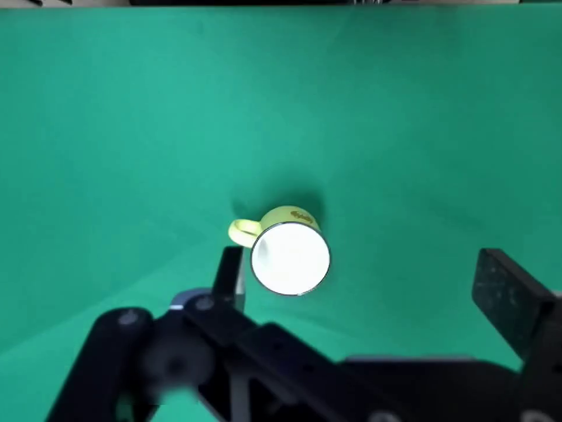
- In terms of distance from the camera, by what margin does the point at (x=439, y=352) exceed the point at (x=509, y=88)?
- approx. 12.1 cm
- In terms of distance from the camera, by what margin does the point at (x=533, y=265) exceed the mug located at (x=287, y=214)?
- approx. 9.0 cm
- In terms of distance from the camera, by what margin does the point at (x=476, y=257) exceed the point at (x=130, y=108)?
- approx. 8.0 cm
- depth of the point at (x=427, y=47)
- approx. 51.8 cm
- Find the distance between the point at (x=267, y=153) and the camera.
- approx. 55.1 cm
